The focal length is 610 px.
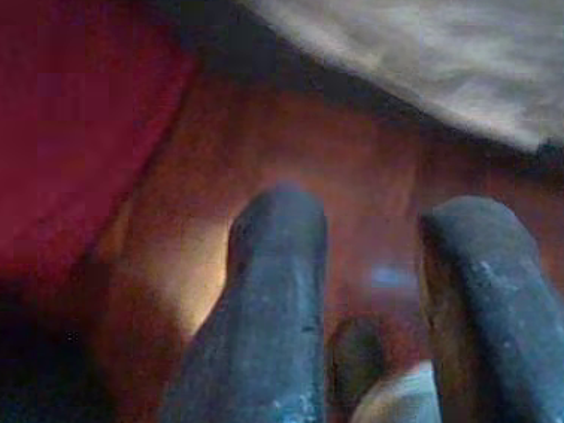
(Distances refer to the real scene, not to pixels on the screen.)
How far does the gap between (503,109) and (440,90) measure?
51 millimetres

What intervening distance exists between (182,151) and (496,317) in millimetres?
637

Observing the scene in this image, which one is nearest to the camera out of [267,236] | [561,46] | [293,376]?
[293,376]

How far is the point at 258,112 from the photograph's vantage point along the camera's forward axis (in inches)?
26.56

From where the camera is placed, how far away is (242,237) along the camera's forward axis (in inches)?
3.34

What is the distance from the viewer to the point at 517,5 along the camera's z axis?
11.79 inches

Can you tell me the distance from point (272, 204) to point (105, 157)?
1.733 ft

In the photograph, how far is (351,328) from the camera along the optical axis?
25.91 inches

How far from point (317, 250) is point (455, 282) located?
0.02 meters

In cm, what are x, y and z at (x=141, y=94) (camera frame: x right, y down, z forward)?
(-13.6, -11.4, 59.1)

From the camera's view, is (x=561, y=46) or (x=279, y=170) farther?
(x=279, y=170)

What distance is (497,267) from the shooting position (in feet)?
0.23

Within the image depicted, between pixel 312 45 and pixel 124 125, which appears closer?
pixel 312 45

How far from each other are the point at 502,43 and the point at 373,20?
0.08 metres

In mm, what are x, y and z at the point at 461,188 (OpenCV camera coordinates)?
(200, -26, 654)

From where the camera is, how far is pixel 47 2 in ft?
1.34

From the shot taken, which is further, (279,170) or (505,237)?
(279,170)

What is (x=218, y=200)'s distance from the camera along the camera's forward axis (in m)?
0.68

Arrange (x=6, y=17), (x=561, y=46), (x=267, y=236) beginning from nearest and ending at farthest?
(x=267, y=236) < (x=561, y=46) < (x=6, y=17)

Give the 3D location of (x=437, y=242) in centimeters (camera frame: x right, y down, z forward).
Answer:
(2.3, 0.4, 8.6)

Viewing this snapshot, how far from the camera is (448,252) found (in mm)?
80

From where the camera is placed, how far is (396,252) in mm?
661

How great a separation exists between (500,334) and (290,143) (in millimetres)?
617
